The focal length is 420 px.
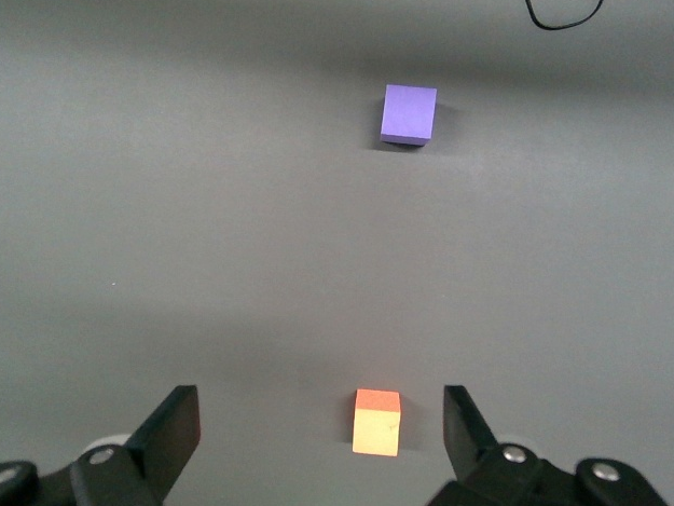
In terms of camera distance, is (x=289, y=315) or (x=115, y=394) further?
(x=115, y=394)

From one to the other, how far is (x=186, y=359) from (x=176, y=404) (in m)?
0.538

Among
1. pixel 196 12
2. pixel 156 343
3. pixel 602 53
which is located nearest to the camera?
pixel 602 53

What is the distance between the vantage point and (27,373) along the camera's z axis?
2.168 feet

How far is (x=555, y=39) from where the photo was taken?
21.08 inches

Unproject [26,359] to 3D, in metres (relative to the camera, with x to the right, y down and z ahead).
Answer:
(-0.492, 0.169, 0.658)

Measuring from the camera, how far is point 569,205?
55.5 cm

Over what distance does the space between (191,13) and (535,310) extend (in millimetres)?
632

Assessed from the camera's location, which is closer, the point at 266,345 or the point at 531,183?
the point at 531,183

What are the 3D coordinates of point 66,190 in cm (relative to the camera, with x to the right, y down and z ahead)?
(-40.5, -9.4, 62.3)

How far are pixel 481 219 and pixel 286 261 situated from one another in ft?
0.914

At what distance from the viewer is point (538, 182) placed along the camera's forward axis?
21.90 inches

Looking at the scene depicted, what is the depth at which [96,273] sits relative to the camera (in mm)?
632

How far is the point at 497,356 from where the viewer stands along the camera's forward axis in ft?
1.922

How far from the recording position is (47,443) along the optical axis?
0.669 metres

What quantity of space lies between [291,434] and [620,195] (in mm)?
573

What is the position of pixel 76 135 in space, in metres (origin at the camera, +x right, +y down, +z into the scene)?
(-0.384, -0.173, 0.613)

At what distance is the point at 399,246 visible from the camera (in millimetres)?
583

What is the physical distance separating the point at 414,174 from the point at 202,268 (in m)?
0.334

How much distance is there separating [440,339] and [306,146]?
331 mm

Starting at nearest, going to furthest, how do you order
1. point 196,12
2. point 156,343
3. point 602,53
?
point 602,53 → point 196,12 → point 156,343

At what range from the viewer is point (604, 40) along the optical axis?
1.738ft

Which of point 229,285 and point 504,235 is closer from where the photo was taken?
point 504,235
